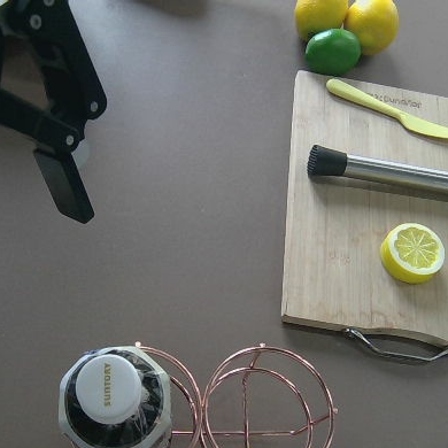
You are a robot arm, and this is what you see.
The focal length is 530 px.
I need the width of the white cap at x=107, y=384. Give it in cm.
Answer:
3.4 cm
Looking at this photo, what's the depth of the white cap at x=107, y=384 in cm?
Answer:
28.2 cm
